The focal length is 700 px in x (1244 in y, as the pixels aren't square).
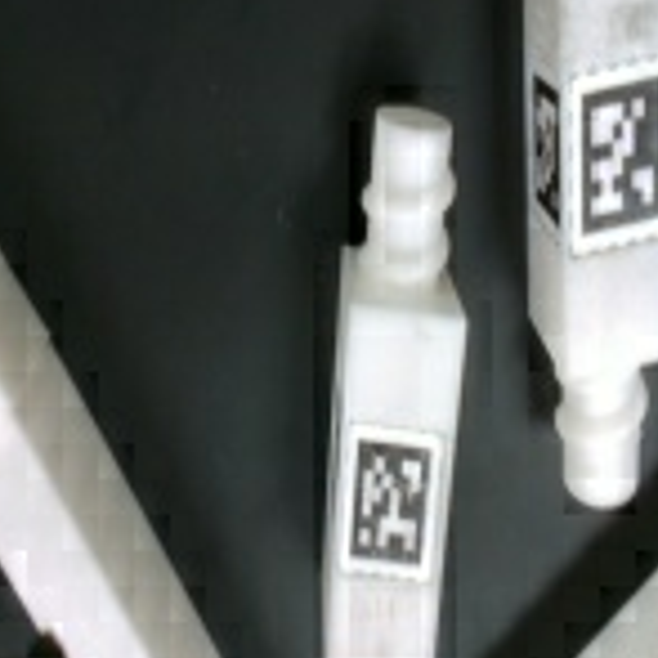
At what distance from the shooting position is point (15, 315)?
0.193m

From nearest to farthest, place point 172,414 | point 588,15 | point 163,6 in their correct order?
point 588,15 < point 163,6 < point 172,414

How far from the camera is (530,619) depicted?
230 mm

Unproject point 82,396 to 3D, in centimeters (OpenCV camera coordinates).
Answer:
(-7.3, 1.1, 20.9)

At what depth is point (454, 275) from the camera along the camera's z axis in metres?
0.208

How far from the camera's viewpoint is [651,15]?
167 mm

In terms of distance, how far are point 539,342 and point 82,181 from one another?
0.444 ft

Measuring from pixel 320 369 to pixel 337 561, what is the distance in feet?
0.118

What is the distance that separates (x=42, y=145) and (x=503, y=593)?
0.158 meters

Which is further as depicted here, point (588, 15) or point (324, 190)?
point (324, 190)

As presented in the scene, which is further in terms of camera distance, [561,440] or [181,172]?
[561,440]

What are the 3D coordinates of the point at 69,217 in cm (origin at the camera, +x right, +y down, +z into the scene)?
(-7.3, -1.8, 19.9)

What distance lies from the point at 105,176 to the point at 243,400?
5.4 cm

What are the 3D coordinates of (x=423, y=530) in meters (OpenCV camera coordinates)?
(0.025, 0.030, 0.188)

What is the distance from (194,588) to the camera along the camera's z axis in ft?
0.728

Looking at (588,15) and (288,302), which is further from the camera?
(288,302)

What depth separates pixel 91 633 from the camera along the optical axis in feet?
0.633

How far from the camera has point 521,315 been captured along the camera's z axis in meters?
0.211

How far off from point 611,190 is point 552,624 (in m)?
0.092

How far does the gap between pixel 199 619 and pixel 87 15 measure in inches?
4.05

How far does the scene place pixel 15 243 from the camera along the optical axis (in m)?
0.199

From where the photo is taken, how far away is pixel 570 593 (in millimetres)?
229

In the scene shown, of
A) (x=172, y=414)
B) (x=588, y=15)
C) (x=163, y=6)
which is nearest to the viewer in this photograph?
(x=588, y=15)
